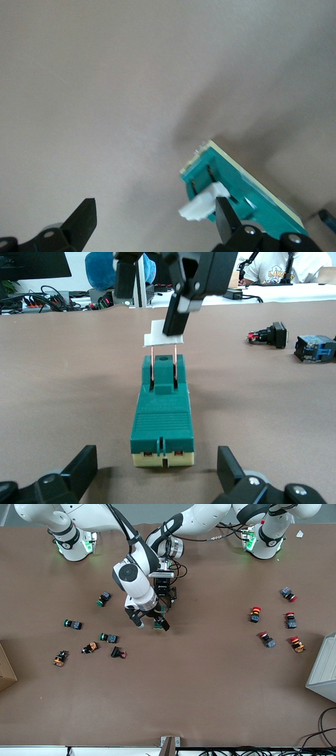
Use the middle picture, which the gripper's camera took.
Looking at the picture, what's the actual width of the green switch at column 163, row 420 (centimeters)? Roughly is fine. I'd put it at 4 centimeters.
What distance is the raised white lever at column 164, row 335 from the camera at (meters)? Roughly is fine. 0.20 meters or so.
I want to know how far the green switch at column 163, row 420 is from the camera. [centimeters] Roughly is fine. 15 centimeters or so.
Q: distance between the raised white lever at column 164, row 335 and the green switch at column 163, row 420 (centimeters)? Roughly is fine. Around 9 centimeters.
